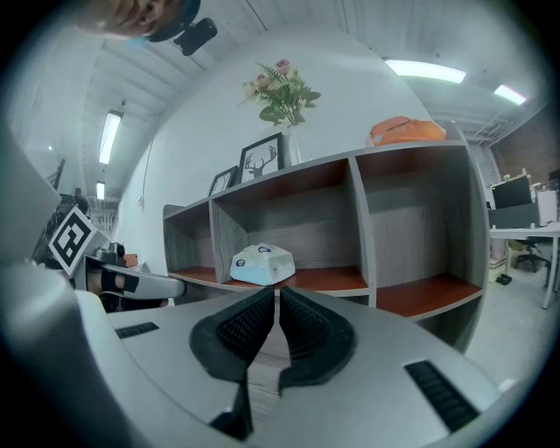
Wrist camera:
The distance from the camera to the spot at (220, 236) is 30.8 centimeters.
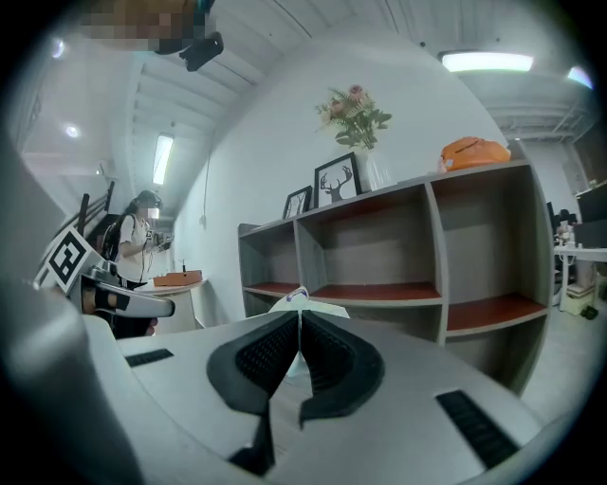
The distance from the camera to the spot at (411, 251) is 31.7 centimeters.
